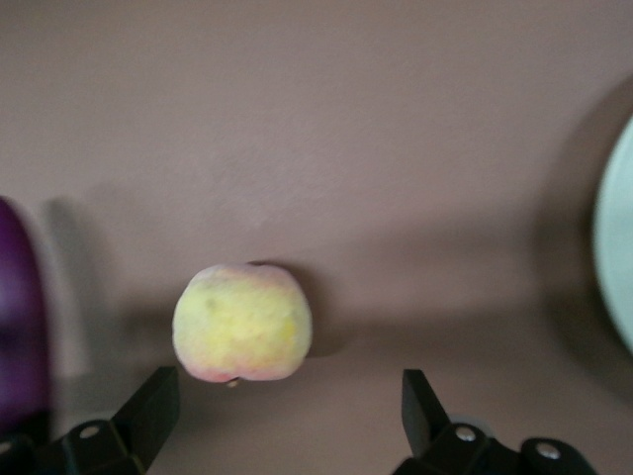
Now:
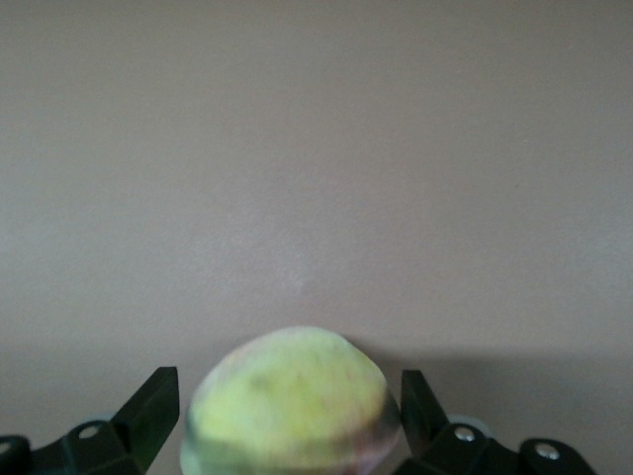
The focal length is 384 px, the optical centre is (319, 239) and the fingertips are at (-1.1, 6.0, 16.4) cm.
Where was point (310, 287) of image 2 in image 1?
[265, 226]
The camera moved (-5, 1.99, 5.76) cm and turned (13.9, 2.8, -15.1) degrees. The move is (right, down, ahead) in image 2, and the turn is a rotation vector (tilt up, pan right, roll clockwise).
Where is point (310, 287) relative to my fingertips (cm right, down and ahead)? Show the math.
Same point in image 1: (265, 226)
Lens distortion: small
With the camera's turn undone = (265, 226) rotated by (-13.9, -2.8, 15.1) degrees = (238, 303)
Shift in x = 238 - 310 = -72 px
Pixels from centre = 238 - 319 = -81 px
Depth = (focal length * move right - pixels from centre * move ahead) / shift = (384 * (-5) - (-81) * 5.76) / (-72) = (-1920 - (-466.56)) / (-72) = -1453.44 / (-72) = 20.2 cm
Right of the camera = (x - centre x) * depth / focal length = (310 - 319) * 20.2 / 384 = -0.5 cm
Down from the camera = (y - centre y) * depth / focal length = (287 - 239) * 20.2 / 384 = 2.5 cm
From the fingertips = (right, down, depth) - fingertips = (-0.5, 2.5, 20.2) - (-1.1, 6.0, 16.4) = (0.6, -3.5, 3.8) cm
Between the fingers? no
